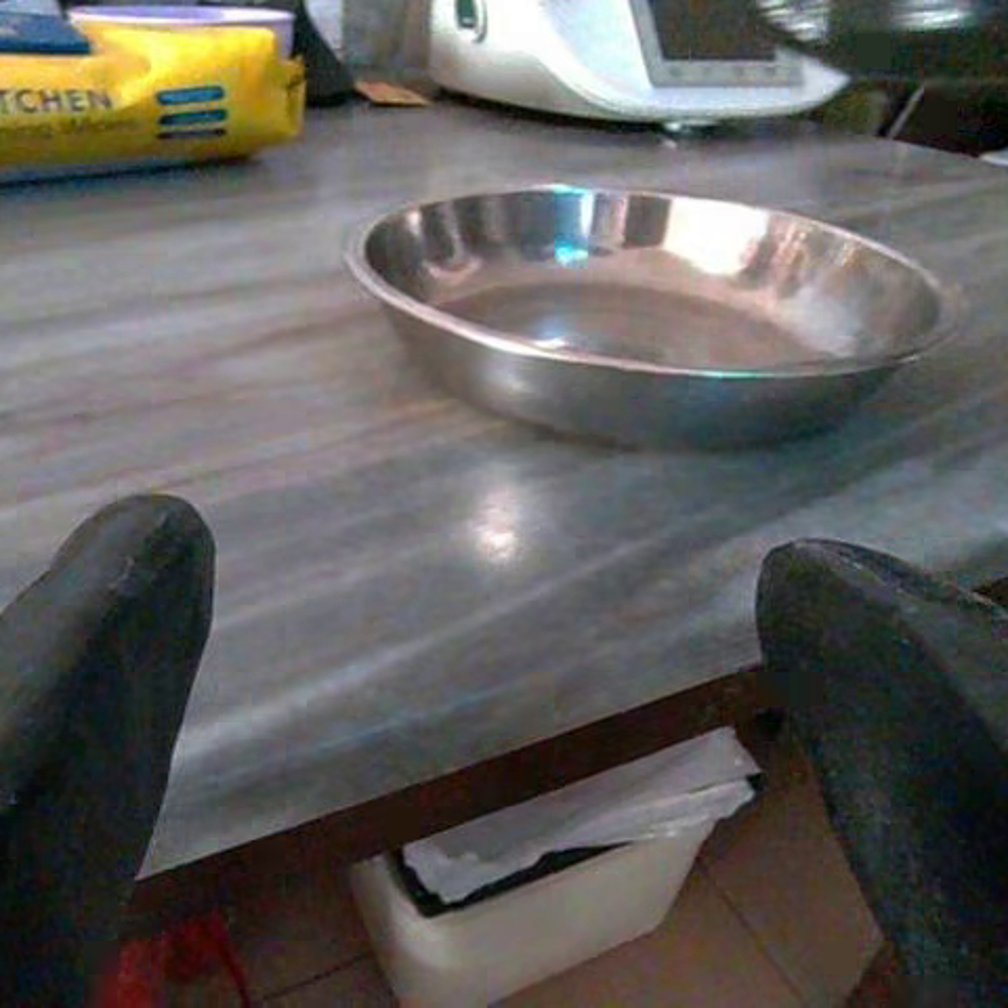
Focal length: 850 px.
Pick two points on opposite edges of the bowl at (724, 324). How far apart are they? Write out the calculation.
True size ≈ 13.4 cm
Edges: (379, 299), (939, 340)
Size in pixels = √((939 − 379)² + (340 − 299)²) = 561 px
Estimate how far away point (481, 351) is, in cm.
19.9
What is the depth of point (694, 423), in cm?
20.0
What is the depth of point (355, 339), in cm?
26.5
